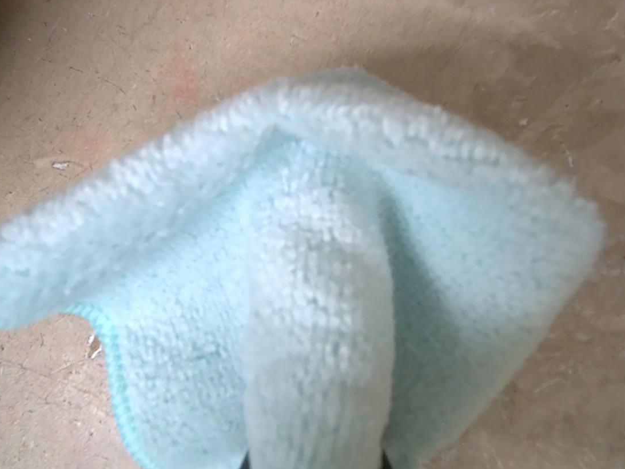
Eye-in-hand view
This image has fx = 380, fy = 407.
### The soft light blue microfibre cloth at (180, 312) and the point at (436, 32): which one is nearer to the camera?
The soft light blue microfibre cloth at (180, 312)

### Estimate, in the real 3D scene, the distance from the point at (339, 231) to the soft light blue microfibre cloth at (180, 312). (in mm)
Around 46 millimeters

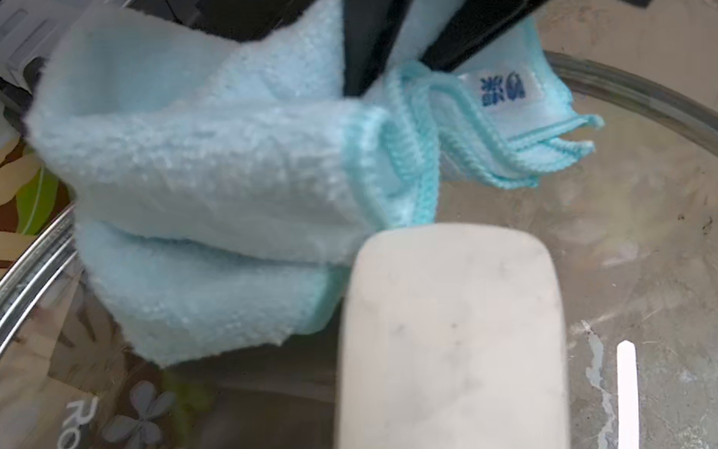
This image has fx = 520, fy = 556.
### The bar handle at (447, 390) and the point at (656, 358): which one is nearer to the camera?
The bar handle at (447, 390)

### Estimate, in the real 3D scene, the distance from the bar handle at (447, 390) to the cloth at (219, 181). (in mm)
Around 57 millimeters

